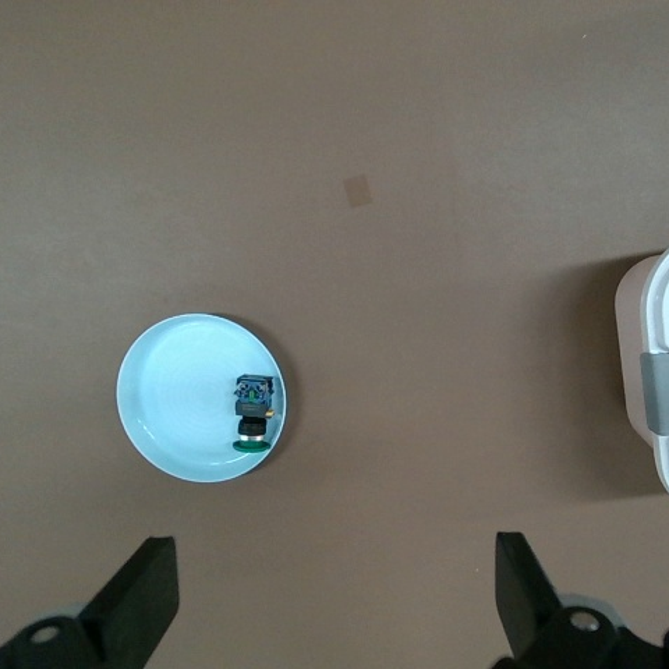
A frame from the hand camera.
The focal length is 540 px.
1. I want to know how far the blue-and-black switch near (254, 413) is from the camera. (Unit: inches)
It's about 22.2 in away.
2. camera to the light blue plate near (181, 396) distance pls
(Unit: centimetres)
The light blue plate near (181, 396) sits about 59.3 cm away.
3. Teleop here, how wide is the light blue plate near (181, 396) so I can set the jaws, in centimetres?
Probably around 18.6 cm.
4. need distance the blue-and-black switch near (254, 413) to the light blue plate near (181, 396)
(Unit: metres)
I get 0.093 m.
